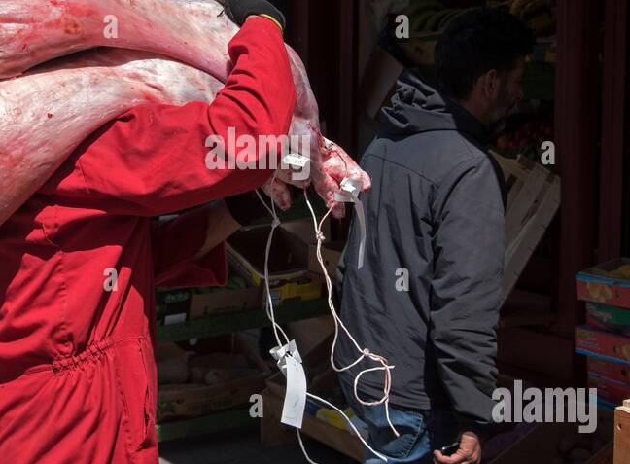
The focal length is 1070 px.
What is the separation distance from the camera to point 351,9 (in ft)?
23.6

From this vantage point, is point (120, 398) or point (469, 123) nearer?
point (120, 398)

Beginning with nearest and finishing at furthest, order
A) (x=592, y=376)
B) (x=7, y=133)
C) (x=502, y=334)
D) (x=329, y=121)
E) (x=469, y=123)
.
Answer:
(x=7, y=133) → (x=469, y=123) → (x=592, y=376) → (x=502, y=334) → (x=329, y=121)

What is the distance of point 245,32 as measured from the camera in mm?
2348

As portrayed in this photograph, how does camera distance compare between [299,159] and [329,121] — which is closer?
[299,159]

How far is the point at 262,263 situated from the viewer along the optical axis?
19.4 feet

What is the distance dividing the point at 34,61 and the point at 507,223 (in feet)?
11.5

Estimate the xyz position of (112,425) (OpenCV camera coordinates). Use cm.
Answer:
(-45, 43, 238)

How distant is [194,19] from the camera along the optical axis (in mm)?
2577

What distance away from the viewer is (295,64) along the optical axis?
2.57 meters

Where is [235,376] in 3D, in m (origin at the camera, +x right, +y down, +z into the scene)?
(-0.43, 0.79, 5.83)

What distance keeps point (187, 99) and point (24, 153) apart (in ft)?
1.40

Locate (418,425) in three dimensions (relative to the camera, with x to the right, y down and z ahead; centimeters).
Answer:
(30, 57, 318)

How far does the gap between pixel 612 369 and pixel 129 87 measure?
9.43 feet

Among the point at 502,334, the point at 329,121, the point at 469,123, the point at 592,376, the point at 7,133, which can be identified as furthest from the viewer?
the point at 329,121

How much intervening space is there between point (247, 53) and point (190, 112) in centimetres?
19

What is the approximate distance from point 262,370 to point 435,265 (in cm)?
296

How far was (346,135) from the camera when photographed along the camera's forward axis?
7243 mm

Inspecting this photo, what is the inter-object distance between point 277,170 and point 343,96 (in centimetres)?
499

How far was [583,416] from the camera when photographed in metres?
4.63

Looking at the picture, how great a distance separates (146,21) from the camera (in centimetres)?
244

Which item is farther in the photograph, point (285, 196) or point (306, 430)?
point (306, 430)

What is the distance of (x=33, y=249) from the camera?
2320 mm
